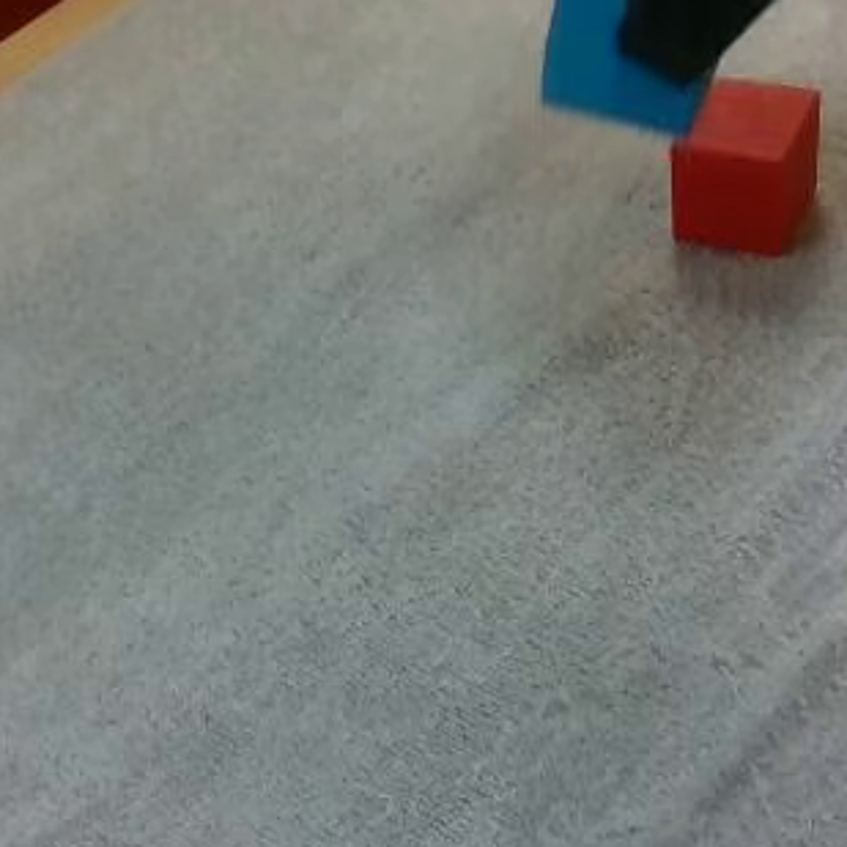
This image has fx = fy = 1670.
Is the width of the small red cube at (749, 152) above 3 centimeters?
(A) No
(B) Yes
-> (B)
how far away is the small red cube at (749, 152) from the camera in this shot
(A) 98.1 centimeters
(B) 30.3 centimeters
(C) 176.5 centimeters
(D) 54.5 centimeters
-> (D)
